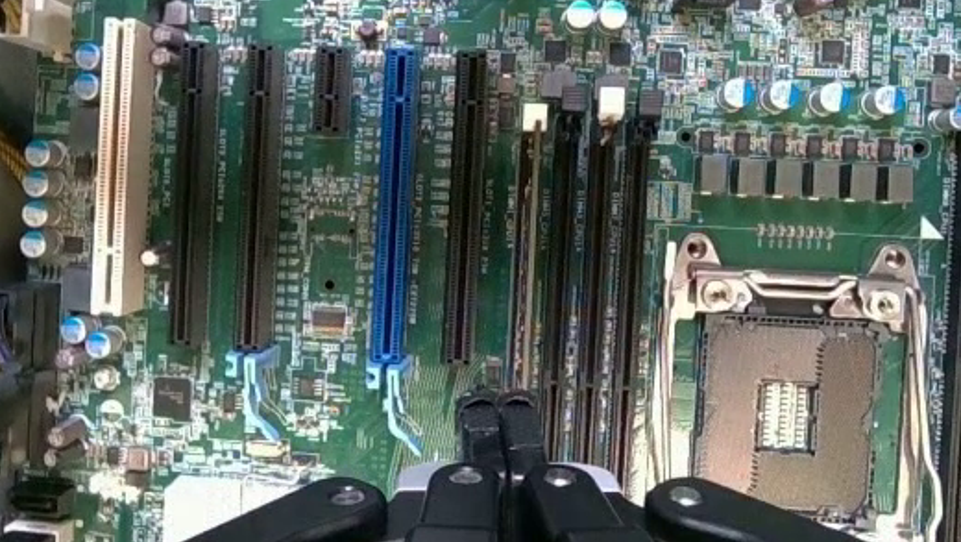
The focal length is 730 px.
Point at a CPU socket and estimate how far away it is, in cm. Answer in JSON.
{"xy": [793, 389], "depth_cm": 20.8}
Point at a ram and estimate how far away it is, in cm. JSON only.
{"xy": [525, 245], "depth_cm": 21.1}
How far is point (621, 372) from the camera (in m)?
0.208
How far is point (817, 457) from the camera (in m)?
0.207
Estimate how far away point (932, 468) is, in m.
0.200
